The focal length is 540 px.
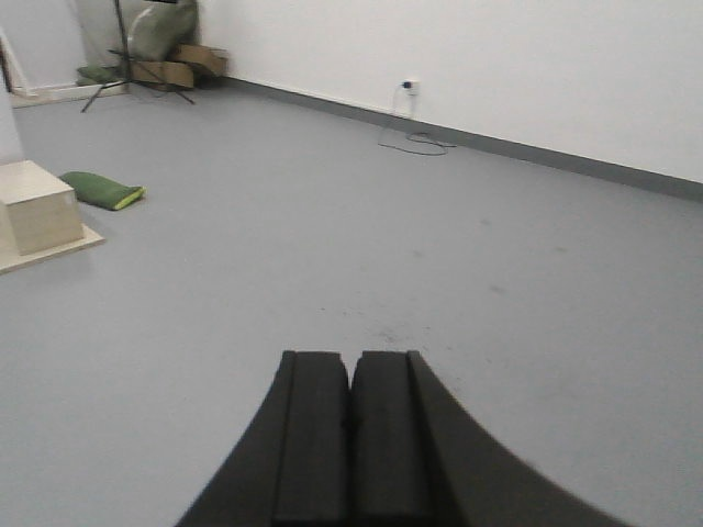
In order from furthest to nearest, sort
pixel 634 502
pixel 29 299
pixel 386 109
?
pixel 386 109 > pixel 29 299 > pixel 634 502

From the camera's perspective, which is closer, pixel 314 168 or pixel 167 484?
pixel 167 484

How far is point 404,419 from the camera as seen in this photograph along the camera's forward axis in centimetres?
12.0

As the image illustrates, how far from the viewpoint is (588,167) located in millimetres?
2864

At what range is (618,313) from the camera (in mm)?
1704

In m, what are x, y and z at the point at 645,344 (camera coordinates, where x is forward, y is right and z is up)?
(1.567, 0.832, -0.280)

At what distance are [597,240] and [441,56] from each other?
1.711m

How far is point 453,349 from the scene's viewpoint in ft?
5.066

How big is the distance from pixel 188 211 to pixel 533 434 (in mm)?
1796

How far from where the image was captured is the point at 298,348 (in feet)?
5.060

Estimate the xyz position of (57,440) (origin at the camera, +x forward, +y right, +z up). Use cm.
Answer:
(126.4, -67.7, -44.9)

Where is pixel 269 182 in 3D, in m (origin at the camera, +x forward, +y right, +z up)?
(2.790, -0.423, 0.324)

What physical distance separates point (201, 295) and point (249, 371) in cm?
44.7

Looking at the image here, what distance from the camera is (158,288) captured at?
189.0 centimetres

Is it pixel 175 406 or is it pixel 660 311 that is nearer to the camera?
pixel 175 406

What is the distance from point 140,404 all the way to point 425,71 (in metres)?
2.749

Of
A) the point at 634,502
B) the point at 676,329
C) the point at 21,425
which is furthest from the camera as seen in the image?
the point at 676,329

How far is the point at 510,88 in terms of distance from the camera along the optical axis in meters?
3.118

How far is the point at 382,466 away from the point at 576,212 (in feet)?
8.059

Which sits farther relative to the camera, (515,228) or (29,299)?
(515,228)

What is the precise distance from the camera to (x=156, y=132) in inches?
149.89

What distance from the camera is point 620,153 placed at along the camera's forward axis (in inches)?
112.27

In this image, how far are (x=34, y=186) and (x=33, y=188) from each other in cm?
3.0
